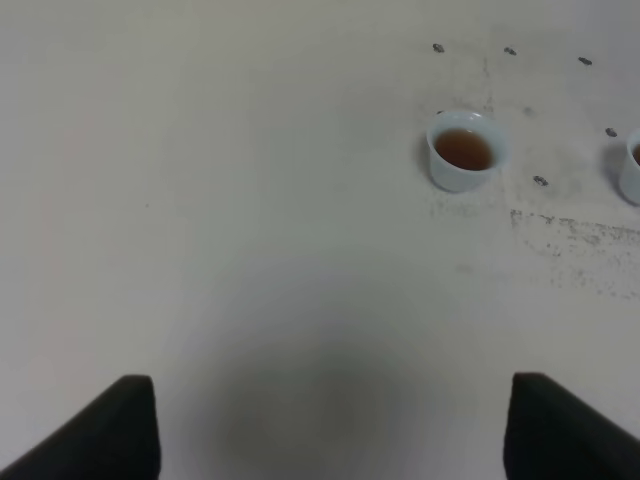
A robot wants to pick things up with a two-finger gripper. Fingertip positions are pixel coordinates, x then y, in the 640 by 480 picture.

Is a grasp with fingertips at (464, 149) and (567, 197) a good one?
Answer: No

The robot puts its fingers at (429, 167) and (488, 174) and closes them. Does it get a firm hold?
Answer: No

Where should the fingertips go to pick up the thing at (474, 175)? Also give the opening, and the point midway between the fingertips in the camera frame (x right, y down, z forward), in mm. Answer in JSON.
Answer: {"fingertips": [[406, 145], [510, 186]], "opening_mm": 84, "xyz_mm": [106, -54, 463]}

